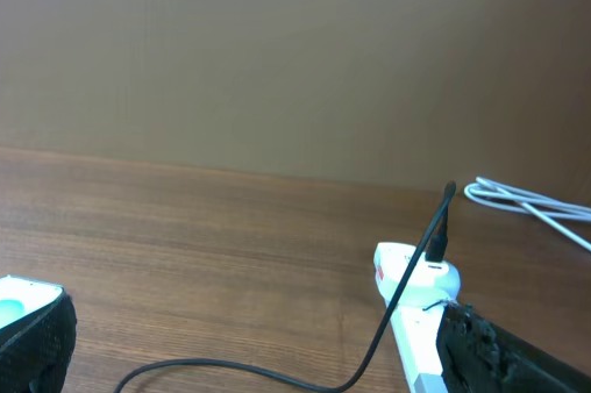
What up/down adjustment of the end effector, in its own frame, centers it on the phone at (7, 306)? 6.3 in down
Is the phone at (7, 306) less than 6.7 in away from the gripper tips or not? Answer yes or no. No
